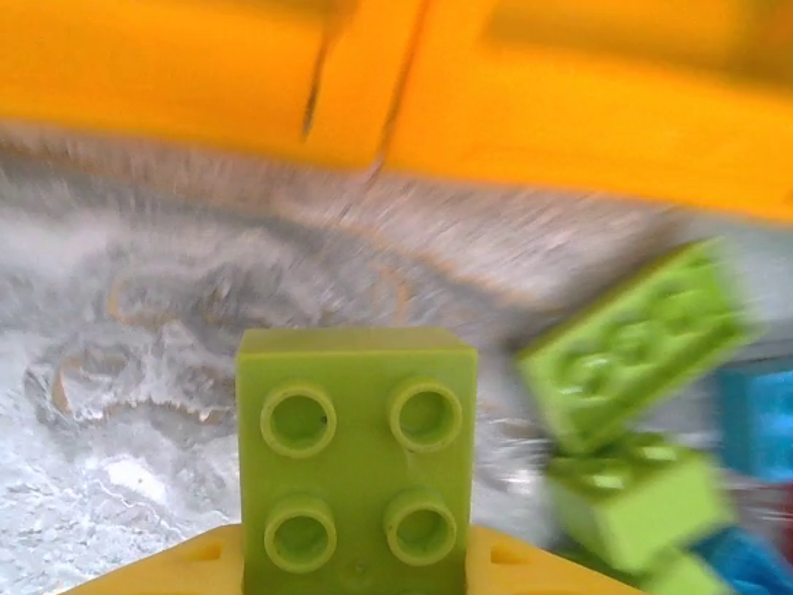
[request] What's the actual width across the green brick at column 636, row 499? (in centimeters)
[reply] I'd estimate 2.9 centimeters.
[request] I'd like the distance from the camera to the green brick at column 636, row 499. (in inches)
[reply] I'd say 5.5 inches.
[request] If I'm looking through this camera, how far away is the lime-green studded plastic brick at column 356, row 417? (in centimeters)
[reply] 7.4 centimeters or so.
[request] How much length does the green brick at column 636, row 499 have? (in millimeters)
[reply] Around 42 millimeters long.
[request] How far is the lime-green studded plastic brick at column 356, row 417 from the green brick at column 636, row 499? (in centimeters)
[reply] Around 10.0 centimeters.
